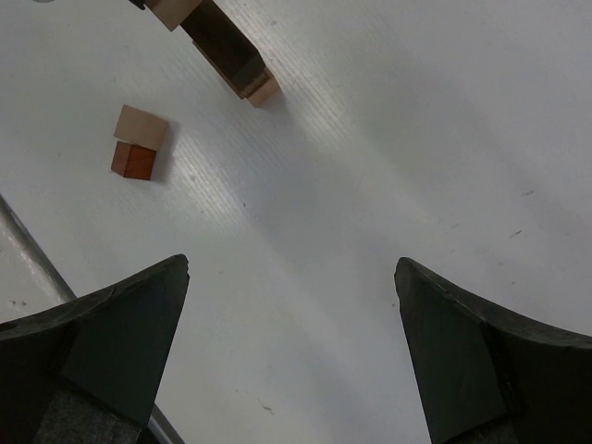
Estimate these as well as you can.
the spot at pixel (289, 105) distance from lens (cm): 32.9
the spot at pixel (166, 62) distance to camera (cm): 34.1
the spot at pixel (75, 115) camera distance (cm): 35.3
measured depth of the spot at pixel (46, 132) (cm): 35.7
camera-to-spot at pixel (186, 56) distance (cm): 33.8
